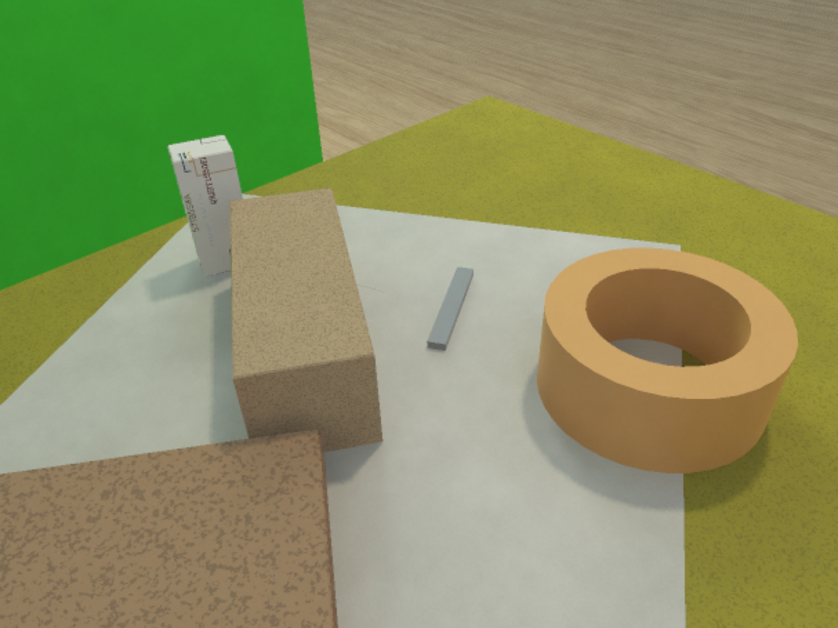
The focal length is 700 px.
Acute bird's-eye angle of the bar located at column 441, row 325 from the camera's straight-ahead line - 17°
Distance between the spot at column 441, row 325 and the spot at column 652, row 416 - 14 cm
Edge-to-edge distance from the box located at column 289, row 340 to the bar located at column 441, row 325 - 4 cm
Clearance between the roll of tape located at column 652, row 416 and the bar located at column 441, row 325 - 5 cm
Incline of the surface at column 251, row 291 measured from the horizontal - 0°
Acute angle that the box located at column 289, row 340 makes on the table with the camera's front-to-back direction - 11°
